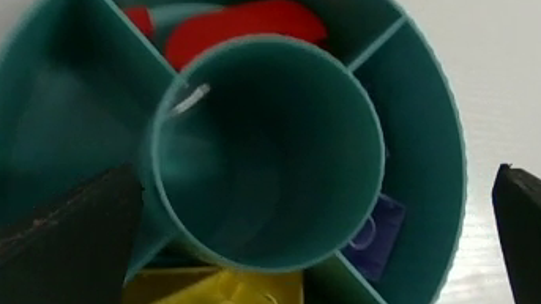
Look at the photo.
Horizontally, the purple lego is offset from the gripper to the right.
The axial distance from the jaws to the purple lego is 0.026 m.
